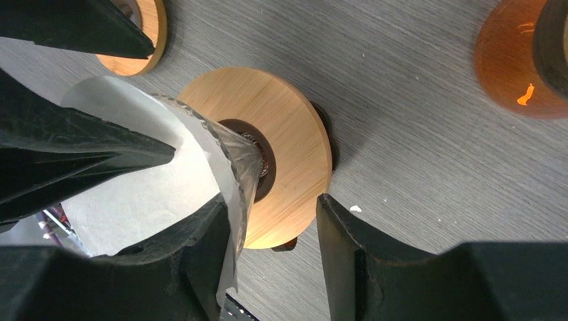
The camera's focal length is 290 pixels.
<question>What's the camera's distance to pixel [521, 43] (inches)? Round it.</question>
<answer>Estimated at 7 inches.</answer>
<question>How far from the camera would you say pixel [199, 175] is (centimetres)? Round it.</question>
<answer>It's about 15 centimetres away.</answer>
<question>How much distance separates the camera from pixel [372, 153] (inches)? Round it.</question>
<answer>Depth: 10 inches.</answer>
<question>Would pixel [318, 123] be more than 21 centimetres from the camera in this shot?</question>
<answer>No</answer>
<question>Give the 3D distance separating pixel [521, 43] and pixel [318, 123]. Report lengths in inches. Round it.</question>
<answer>Close to 5 inches.</answer>
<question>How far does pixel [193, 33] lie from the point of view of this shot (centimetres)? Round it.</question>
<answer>About 28 centimetres.</answer>
